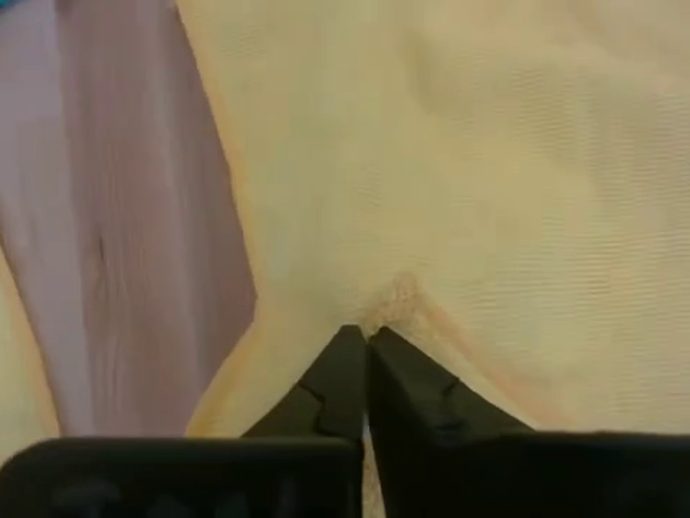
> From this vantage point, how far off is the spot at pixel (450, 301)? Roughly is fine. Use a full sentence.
From where the picture was taken, the spot at pixel (450, 301) is about 176 mm away.
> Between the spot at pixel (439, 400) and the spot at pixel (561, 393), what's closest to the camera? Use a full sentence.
Between the spot at pixel (561, 393) and the spot at pixel (439, 400), the nearer to the camera turns out to be the spot at pixel (439, 400).
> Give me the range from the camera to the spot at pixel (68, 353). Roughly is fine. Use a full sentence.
As far as I can tell, the spot at pixel (68, 353) is 174 mm from the camera.
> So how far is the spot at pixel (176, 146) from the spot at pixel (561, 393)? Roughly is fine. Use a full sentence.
The 3D distance between the spot at pixel (176, 146) and the spot at pixel (561, 393) comes to 176 mm.
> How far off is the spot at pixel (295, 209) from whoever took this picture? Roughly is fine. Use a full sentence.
The camera depth at the spot at pixel (295, 209) is 182 mm.
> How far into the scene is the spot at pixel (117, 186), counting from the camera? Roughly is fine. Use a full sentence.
Relative to the camera, the spot at pixel (117, 186) sits at a depth of 185 mm.
